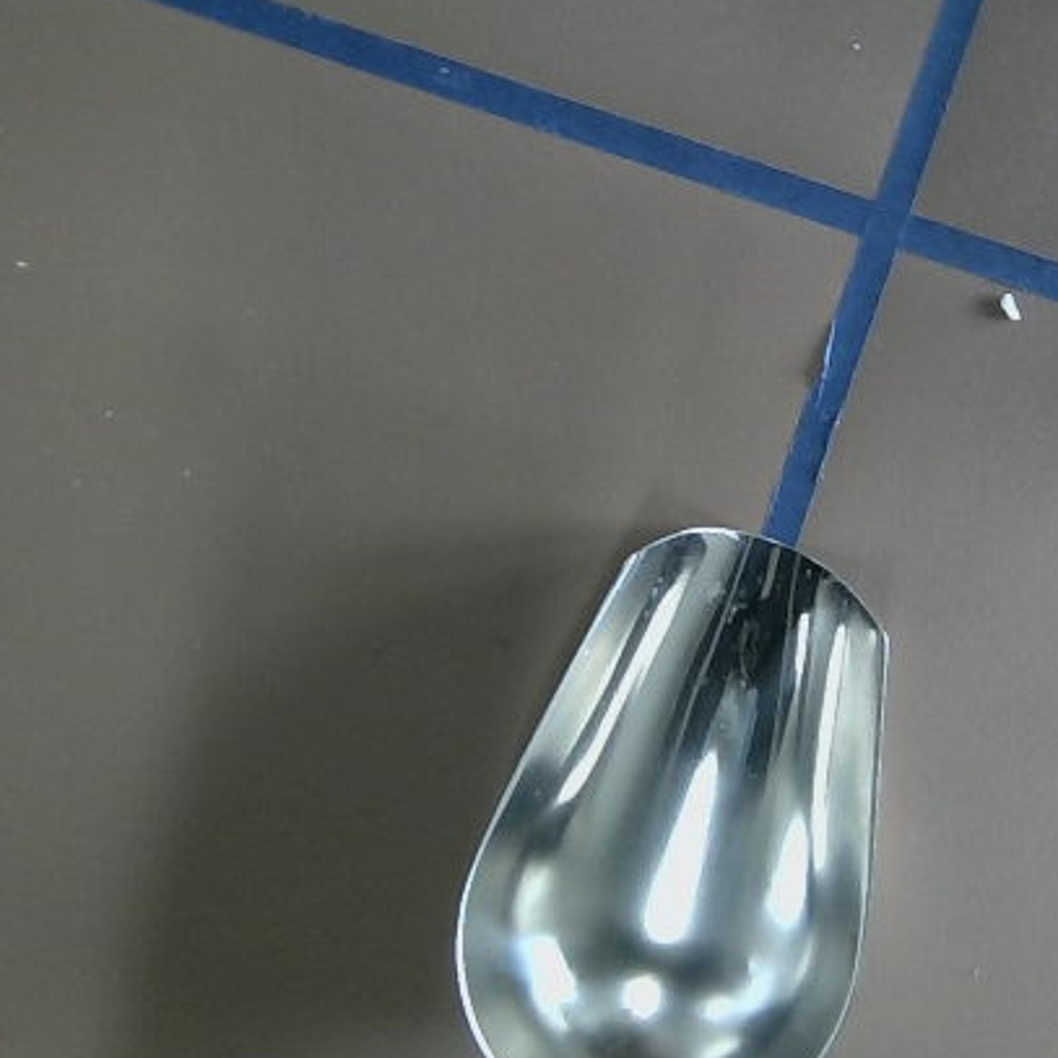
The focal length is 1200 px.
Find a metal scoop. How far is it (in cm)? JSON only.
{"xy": [666, 890], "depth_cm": 30.5}
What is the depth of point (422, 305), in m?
0.322
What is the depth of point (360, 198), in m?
0.320
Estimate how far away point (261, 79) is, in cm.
31.8
